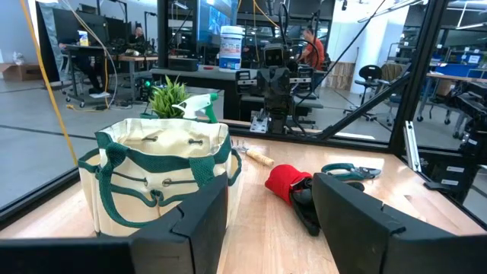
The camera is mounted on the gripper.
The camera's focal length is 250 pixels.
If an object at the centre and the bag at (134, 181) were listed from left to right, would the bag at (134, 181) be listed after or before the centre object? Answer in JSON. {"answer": "before"}
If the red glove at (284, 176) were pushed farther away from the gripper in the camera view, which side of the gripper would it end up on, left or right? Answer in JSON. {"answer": "right"}
